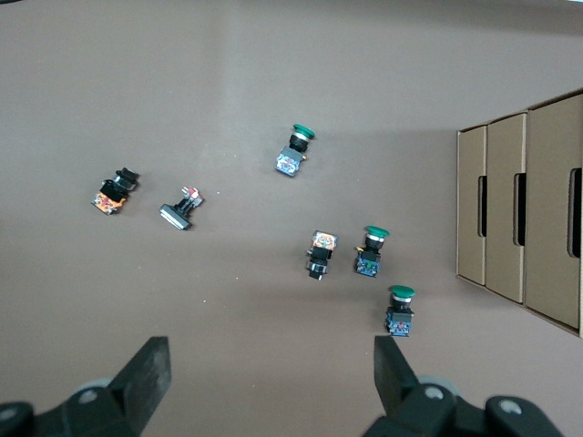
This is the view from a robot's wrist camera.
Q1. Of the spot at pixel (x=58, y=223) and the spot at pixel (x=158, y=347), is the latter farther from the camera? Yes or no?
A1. No.

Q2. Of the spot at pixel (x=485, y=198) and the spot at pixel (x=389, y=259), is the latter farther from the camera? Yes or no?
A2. Yes.

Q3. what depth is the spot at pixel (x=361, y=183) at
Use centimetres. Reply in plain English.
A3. 58.3 cm or so.

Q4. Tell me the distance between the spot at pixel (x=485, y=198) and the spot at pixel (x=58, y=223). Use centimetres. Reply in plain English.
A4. Close to 67.2 cm.

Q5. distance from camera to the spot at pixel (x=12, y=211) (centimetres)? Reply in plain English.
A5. About 57.4 cm.

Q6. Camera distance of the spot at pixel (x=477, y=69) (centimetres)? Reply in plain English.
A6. The camera is 57.3 cm from the spot at pixel (x=477, y=69).

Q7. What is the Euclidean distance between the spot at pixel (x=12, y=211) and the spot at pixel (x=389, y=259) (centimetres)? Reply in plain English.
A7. 62.9 cm

